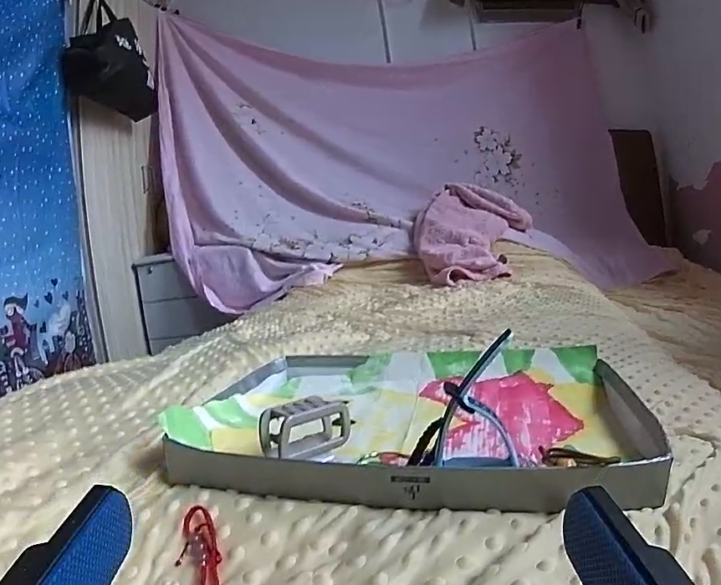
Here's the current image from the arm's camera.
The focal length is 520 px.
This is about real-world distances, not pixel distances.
the spot at pixel (410, 289)–the spot at pixel (176, 455) distance - 1.0 m
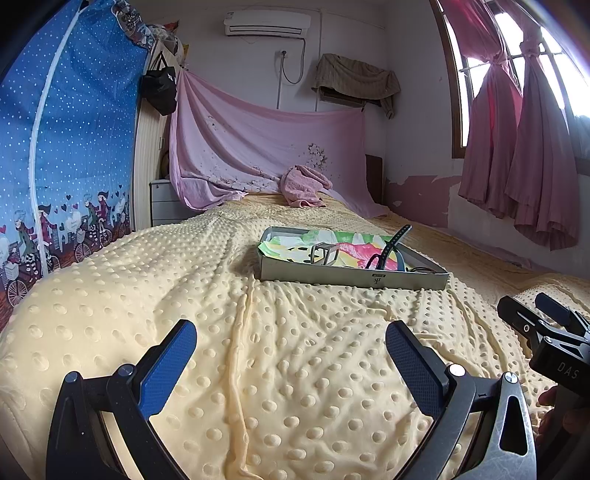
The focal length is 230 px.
the spot at pixel (125, 308)–the spot at pixel (300, 263) distance - 0.2 m
